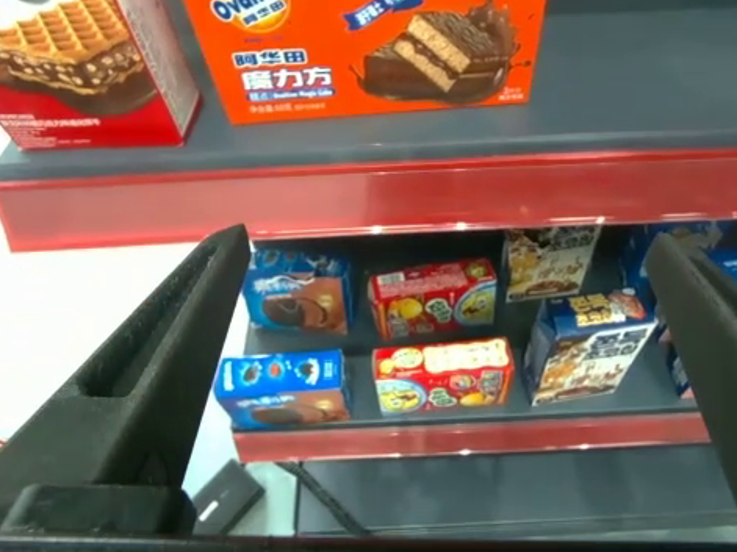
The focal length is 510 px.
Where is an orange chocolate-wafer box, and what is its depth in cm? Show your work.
Location: (363, 52)
Opposite edges: (205, 56), (537, 56)
Span in the image = 537 - 205 = 332 px
True span ~ 17.3 cm
Distance from the camera = focal length * true span / span in the image = 510 * 17.3 / 332 = 26.6 cm
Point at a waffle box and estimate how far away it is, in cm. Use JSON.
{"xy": [71, 68], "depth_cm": 24.5}
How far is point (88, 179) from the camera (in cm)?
27.4
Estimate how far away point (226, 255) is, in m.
0.114
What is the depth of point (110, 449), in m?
0.071
